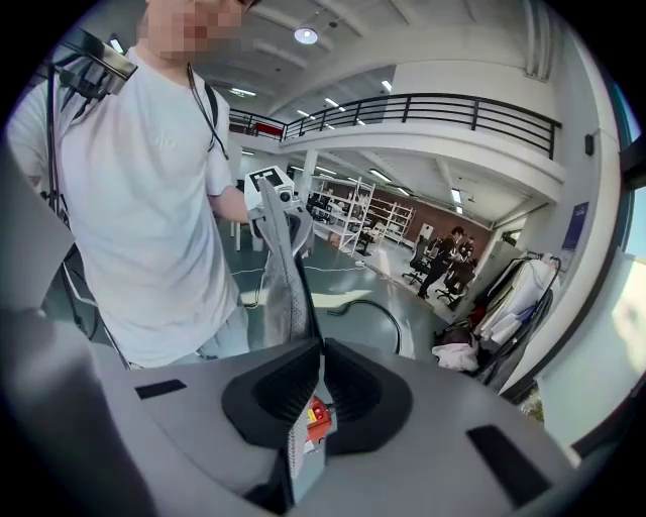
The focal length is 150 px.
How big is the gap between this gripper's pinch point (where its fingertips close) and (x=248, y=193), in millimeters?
245

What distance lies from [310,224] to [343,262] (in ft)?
9.432

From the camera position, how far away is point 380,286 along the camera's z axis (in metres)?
2.516

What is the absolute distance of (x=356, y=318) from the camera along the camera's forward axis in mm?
1686

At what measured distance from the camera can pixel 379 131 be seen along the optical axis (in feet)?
6.801

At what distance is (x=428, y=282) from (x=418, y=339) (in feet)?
5.143

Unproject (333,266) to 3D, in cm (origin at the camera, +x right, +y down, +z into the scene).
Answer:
(16.9, 5.0, 278.8)

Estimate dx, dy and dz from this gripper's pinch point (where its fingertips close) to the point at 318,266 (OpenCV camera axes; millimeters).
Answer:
(-97, -5, 2536)

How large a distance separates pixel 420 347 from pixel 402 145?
2856 millimetres

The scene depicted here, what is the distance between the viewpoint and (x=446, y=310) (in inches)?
98.09

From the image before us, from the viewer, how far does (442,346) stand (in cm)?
122.4

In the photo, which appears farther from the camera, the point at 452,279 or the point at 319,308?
the point at 452,279

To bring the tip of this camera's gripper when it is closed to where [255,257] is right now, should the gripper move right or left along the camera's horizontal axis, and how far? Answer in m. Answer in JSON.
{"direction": "left", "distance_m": 1.128}

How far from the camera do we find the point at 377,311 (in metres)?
1.866

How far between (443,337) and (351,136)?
371.8cm

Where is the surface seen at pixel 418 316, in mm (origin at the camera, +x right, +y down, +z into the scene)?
(1351, 765, 1925)

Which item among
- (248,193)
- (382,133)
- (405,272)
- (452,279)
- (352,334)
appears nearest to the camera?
(248,193)

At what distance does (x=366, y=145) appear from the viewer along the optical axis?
238.9cm

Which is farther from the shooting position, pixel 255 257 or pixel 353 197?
pixel 353 197

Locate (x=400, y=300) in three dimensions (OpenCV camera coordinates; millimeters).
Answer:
(1200, 587, 2234)

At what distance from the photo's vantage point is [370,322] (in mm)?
1665

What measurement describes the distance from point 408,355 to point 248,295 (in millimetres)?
1845

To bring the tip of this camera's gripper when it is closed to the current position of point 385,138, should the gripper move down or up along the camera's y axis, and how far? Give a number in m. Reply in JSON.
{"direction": "up", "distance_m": 2.192}

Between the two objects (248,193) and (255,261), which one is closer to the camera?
(248,193)

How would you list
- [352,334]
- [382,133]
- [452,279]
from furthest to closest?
[452,279] → [382,133] → [352,334]

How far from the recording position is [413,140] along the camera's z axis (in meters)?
1.748

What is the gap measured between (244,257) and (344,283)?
166.1 centimetres
